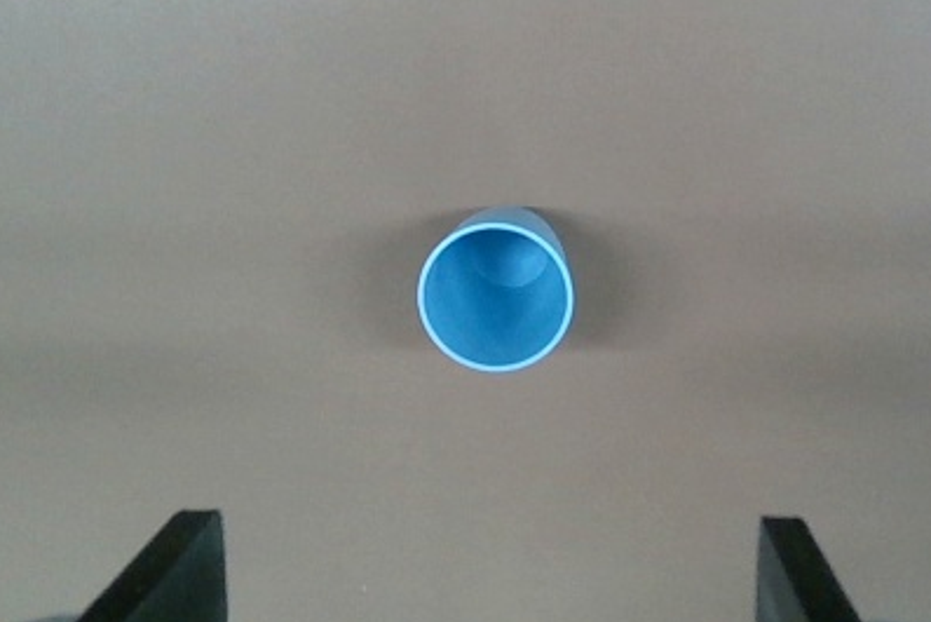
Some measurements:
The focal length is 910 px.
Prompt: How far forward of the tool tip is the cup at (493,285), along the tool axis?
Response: Estimated 392 millimetres.

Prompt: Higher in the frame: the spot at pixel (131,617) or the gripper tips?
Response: The gripper tips are higher in the frame.

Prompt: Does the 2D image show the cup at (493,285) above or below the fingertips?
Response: The cup at (493,285) appears above the fingertips in the 2D image.

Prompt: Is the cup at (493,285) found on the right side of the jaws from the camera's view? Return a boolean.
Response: false

